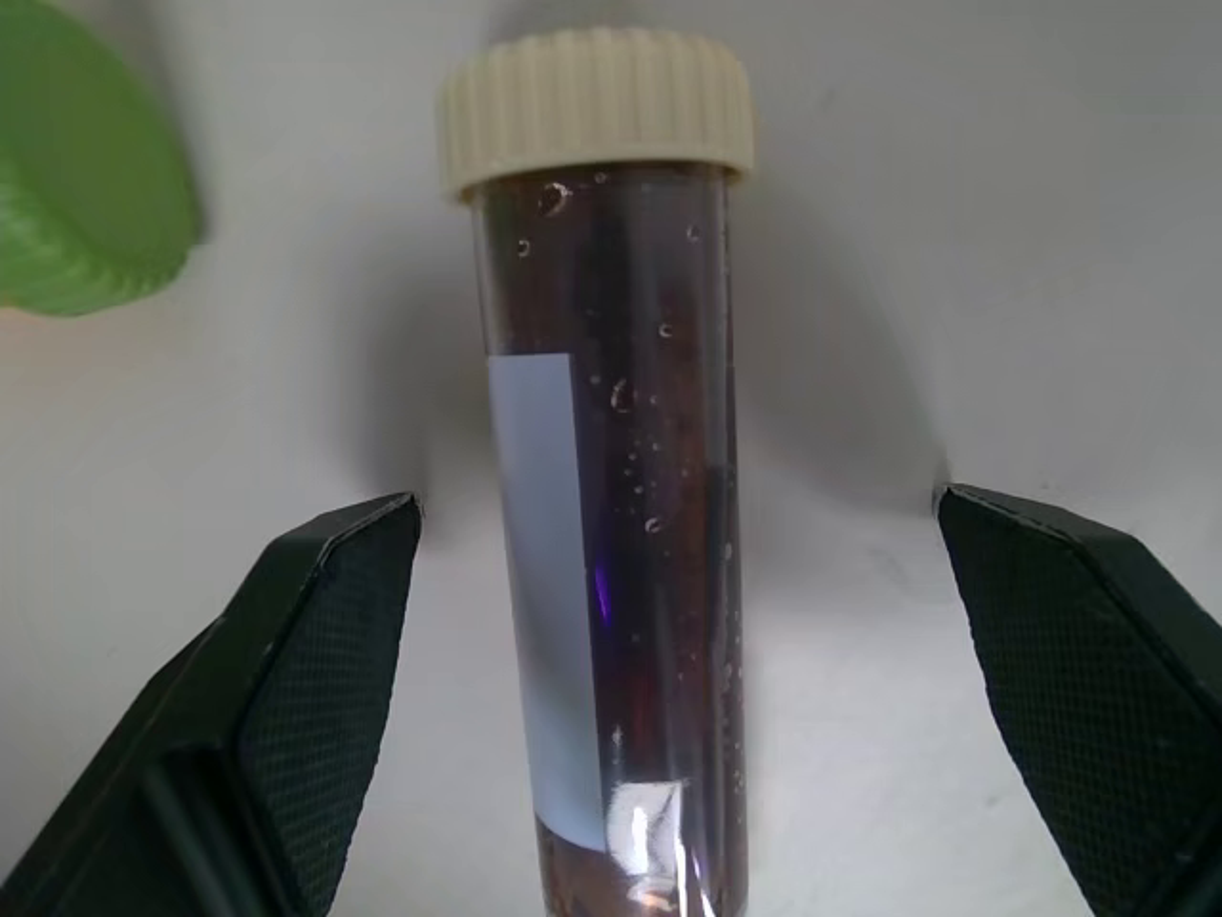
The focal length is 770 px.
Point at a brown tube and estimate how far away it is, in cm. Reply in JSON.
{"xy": [611, 535], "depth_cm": 8.1}
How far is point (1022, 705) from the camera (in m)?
0.080
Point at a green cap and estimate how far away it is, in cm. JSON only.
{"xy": [77, 172], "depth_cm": 8.4}
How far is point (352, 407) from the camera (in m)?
0.106
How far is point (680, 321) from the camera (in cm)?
7.8
